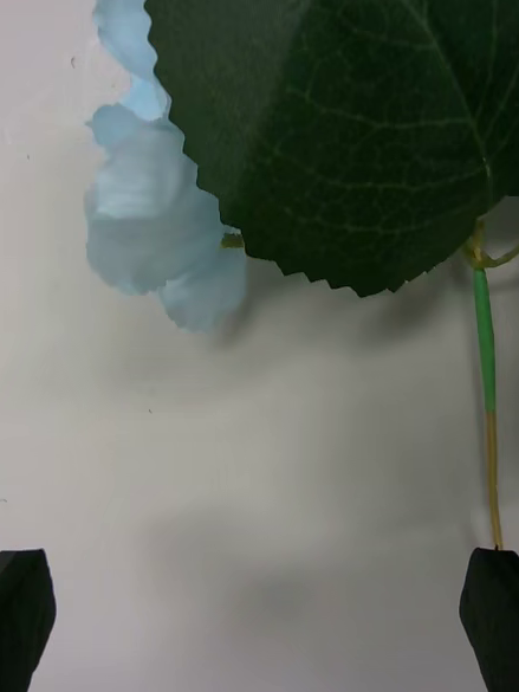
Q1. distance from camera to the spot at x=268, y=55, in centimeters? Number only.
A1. 7.3

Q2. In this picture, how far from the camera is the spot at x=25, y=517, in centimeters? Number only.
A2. 16.6

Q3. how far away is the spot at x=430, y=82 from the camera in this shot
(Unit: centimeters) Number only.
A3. 7.5

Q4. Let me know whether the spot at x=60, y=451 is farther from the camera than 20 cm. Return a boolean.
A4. False

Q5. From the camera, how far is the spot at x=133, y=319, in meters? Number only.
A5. 0.154

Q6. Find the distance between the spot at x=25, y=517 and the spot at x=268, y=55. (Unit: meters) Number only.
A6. 0.166

